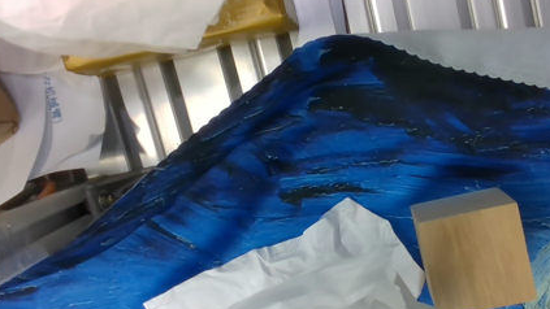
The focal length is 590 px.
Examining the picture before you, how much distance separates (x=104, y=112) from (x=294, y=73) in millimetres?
135

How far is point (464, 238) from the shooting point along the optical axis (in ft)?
1.088

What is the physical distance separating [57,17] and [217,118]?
0.093 metres

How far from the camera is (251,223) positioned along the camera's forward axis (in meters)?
0.402

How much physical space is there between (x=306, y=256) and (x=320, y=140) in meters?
0.079

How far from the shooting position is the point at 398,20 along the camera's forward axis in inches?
15.01

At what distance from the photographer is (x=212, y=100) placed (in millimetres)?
404

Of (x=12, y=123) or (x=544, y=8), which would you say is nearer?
(x=544, y=8)

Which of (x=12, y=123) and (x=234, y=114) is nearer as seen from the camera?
(x=234, y=114)

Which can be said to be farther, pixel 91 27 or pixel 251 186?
pixel 251 186

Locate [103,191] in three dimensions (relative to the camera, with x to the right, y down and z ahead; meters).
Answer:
(-0.112, 0.025, 0.397)

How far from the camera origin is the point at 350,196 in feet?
1.287

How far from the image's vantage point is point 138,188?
13.12 inches

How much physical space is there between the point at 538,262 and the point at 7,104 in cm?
36.8

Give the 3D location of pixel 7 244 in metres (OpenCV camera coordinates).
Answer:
(-0.129, 0.044, 0.299)

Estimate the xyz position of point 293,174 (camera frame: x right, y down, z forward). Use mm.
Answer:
(12, 14, 395)

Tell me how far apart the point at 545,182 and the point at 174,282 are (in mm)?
261

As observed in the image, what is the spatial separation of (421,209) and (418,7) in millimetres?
132

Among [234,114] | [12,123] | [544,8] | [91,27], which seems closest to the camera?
[91,27]

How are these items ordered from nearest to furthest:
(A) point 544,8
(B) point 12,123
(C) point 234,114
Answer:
(C) point 234,114, (A) point 544,8, (B) point 12,123

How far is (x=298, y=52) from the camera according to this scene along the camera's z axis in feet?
1.118

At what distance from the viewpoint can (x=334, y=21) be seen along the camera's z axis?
1.270 feet

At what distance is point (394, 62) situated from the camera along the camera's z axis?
0.378 meters
